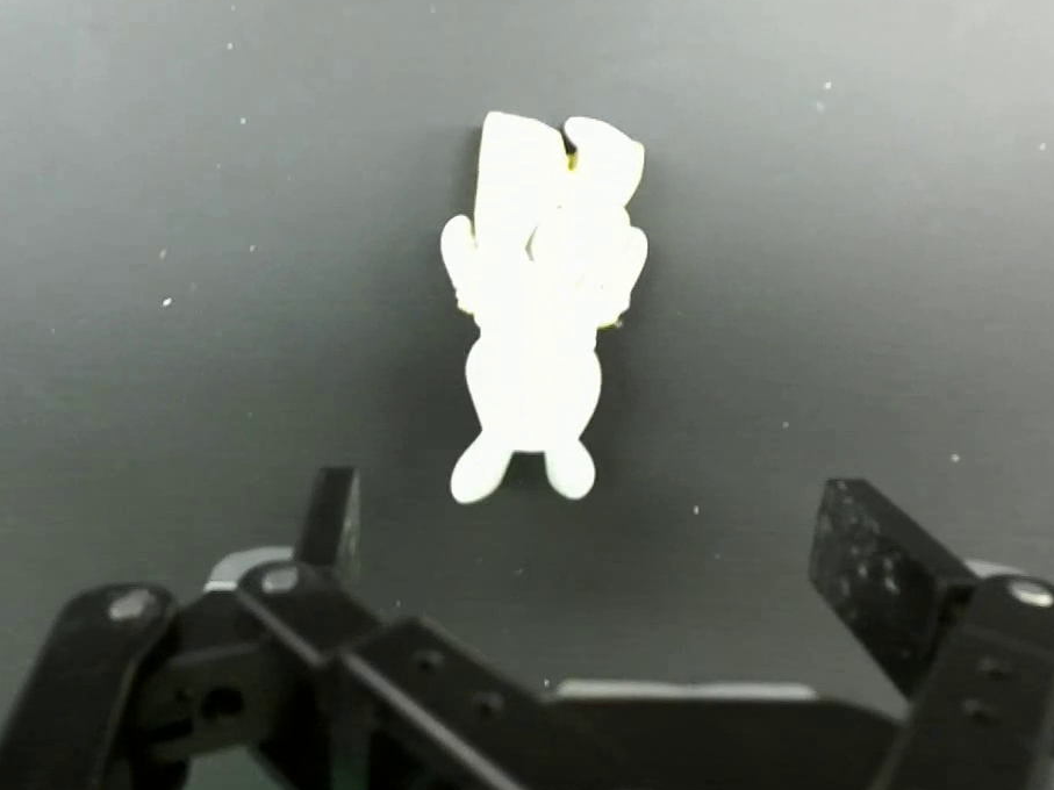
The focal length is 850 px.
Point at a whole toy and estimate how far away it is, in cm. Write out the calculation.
Location: (538, 370)
Opposite edges: (539, 121), (553, 488)
Size in pixels = √((553 − 539)² + (488 − 121)²) = 367 px
True size ≈ 9.6 cm
Distance = focal length × true size / size in pixels = 850 × 9.6 / 367 = 22.2 cm
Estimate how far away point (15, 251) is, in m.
0.229
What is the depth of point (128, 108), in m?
0.216
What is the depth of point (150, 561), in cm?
25.7
